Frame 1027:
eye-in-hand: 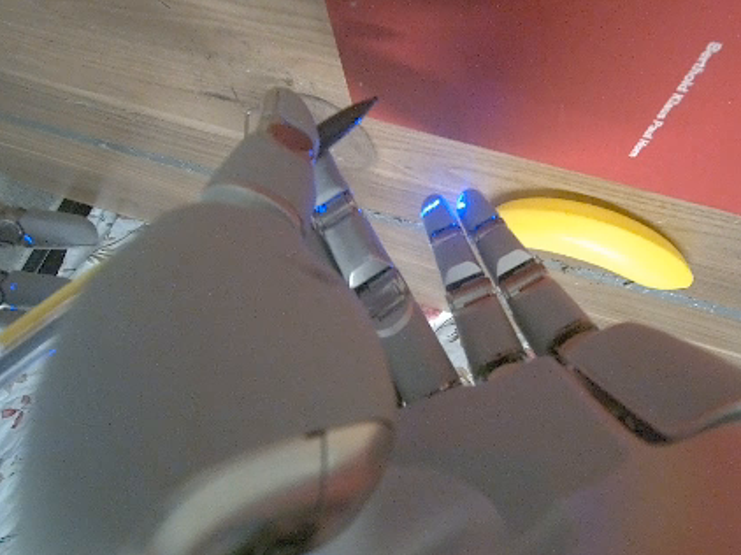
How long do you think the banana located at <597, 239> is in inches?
5.5 inches.
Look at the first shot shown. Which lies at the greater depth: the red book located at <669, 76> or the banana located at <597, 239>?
The banana.
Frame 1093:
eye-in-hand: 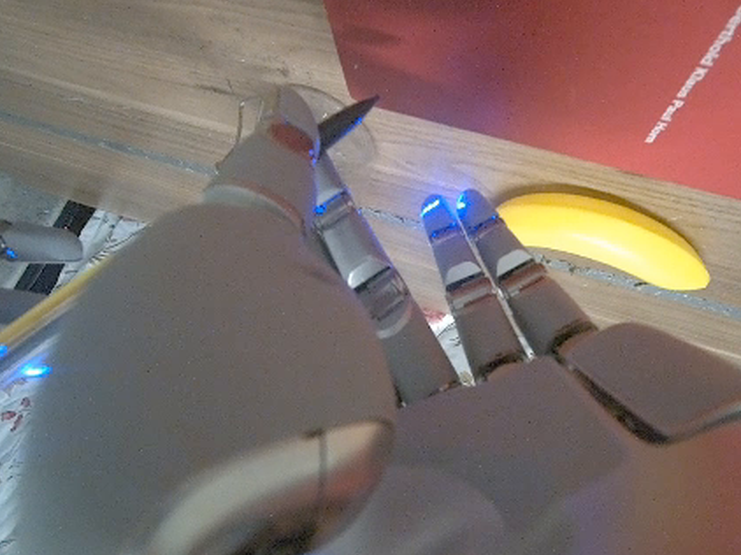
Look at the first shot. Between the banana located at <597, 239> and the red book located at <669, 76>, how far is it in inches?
5.3 inches.
